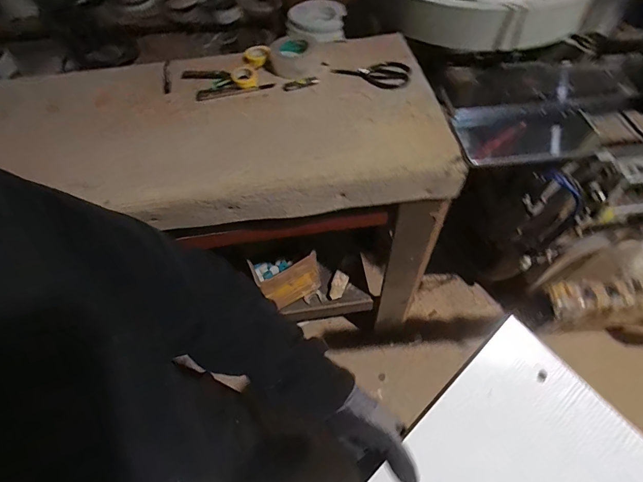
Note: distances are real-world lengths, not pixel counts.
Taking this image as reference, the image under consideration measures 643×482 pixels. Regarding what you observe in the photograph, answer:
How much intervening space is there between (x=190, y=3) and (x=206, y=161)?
184.7cm

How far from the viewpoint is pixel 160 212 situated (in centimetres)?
72.5

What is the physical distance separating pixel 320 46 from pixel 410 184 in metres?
0.433

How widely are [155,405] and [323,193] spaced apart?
1.544 feet

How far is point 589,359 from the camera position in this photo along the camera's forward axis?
1472mm

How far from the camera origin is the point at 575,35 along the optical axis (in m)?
1.005

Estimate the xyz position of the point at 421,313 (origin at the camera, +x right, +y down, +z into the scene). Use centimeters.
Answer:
(42.0, 30.6, 156.2)

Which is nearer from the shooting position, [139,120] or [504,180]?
[139,120]

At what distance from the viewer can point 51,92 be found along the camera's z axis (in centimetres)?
87.8

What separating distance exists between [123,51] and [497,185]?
2349 millimetres

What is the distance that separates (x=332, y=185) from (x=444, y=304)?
105.9cm

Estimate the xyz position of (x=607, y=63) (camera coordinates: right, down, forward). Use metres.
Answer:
(0.800, -0.498, 1.037)

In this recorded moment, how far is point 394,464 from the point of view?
0.451m

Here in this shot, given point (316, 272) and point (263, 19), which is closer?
point (316, 272)

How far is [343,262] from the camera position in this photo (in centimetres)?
131.1

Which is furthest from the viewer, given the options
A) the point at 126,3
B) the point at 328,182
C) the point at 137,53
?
the point at 137,53

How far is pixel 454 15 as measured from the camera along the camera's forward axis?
887mm

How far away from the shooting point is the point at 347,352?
1482mm

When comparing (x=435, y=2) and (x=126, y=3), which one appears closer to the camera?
(x=435, y=2)

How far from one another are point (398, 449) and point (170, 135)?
0.781 metres

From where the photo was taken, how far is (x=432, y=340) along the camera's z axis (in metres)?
1.411

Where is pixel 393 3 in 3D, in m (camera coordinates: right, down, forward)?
(0.214, -0.704, 1.103)

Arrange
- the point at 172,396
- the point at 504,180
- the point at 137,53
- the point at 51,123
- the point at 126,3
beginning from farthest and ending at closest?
the point at 137,53
the point at 126,3
the point at 504,180
the point at 51,123
the point at 172,396
